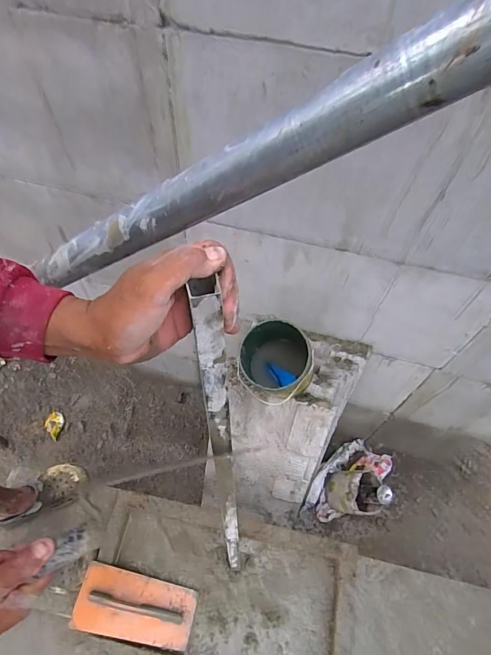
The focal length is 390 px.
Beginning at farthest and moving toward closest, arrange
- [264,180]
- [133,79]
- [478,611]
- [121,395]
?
[121,395], [478,611], [133,79], [264,180]

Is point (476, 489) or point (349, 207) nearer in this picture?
point (349, 207)

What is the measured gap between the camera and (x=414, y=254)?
0.836m

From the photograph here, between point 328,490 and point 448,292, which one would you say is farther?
point 328,490

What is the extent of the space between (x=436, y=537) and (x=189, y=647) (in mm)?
1018

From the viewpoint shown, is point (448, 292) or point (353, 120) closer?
point (353, 120)

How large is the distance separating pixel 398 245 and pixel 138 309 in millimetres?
671

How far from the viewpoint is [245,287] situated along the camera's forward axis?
1.050 m

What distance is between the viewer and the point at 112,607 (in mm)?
905

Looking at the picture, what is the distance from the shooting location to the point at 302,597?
3.204ft

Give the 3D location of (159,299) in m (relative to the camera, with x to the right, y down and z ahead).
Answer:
(-0.069, -0.020, 0.305)

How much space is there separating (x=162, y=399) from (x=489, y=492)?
1437 millimetres

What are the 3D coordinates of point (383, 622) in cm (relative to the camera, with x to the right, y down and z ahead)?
(37.1, 79.7, 97.4)

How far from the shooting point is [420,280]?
0.879 m

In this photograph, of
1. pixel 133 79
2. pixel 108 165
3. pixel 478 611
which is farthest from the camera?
pixel 478 611

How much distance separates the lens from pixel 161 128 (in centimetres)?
77.6

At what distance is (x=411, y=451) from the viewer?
5.134 feet

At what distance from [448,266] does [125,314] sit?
742 mm

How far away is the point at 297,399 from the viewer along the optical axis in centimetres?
106.3

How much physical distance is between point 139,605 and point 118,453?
0.733 metres

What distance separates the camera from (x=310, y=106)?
28.2 cm

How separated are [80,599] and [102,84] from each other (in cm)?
116.3

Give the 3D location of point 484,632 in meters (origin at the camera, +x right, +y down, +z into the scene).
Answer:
(0.633, 0.812, 0.968)
